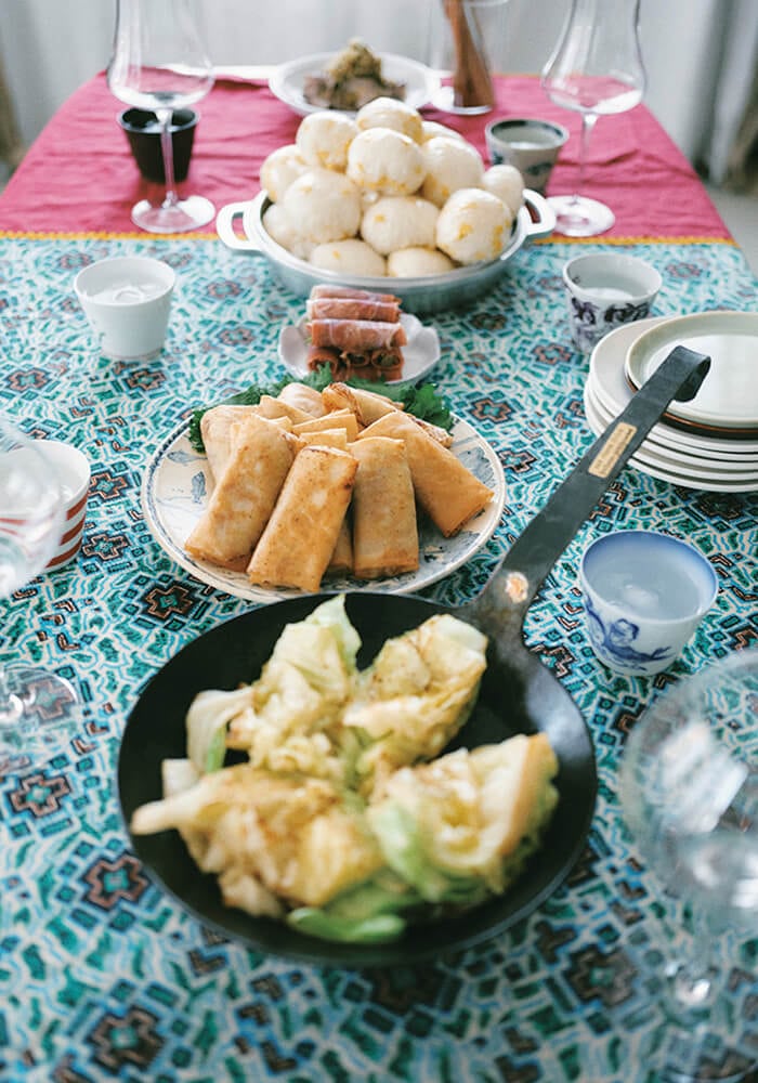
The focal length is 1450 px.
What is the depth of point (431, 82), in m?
1.608
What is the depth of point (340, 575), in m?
0.943
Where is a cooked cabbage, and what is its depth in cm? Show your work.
Location: (355, 784)
Edge pixels: (134, 813), (553, 774)
Size in the image = √((553 - 134)² + (813 - 774)²) = 421 px
Physical size ≈ 22.1 cm
Depth = focal length · physical size / size in the image = 1450 · 22.1 / 421 = 76.1 cm
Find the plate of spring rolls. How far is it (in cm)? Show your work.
Location: (323, 495)
Edge pixels: (144, 498), (501, 492)
Size in the image = √((501 - 144)² + (498 - 492)²) = 357 px
Physical size ≈ 23.3 cm
Depth = focal length · physical size / size in the image = 1450 · 23.3 / 357 = 94.6 cm
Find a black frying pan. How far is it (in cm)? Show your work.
Location: (491, 719)
Edge pixels: (179, 901), (707, 368)
Size in the image = √((707 - 179)² + (901 - 368)²) = 750 px
Physical size ≈ 43.3 cm
Depth = focal length · physical size / size in the image = 1450 · 43.3 / 750 = 83.7 cm
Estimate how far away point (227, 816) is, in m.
0.747
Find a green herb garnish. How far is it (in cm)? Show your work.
Location: (319, 380)
Edge pixels: (192, 413), (441, 398)
Size in the image = √((441 - 192)² + (413 - 398)²) = 249 px
Physical size ≈ 18.2 cm
Depth = focal length · physical size / size in the image = 1450 · 18.2 / 249 = 106.0 cm
